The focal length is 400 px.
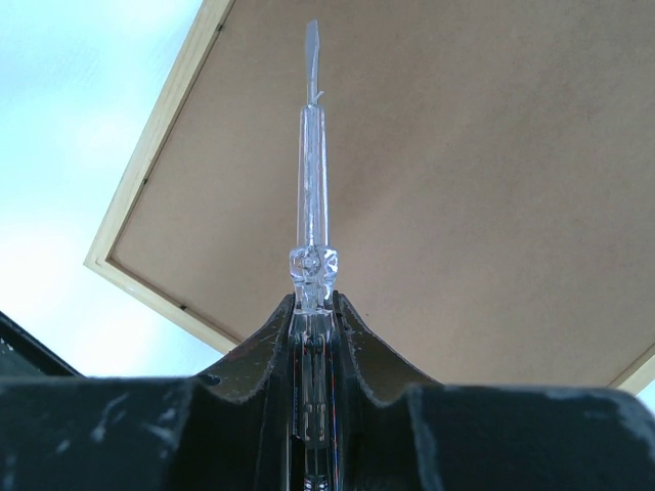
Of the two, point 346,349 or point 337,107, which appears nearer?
point 346,349

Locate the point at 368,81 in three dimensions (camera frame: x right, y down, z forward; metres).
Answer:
(0.028, -0.112, 0.267)

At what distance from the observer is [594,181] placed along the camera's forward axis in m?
0.269

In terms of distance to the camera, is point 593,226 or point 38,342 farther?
point 38,342

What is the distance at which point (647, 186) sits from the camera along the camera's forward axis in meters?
0.267

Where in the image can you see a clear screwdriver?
[312,194]

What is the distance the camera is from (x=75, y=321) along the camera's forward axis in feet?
1.165

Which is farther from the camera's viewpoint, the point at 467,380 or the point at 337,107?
the point at 467,380

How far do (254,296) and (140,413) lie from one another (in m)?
0.295

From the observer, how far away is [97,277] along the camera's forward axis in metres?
0.338

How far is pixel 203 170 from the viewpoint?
0.974 feet

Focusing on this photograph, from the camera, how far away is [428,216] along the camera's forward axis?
0.288 m

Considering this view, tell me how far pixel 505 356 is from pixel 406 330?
3.15 inches

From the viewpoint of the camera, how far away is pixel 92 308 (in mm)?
348

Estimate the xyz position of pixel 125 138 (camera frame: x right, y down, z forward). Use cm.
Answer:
(-15.0, -8.2, 29.6)

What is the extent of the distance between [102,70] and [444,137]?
246mm

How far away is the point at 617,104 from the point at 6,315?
0.516 metres

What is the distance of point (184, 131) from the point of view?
29.1cm
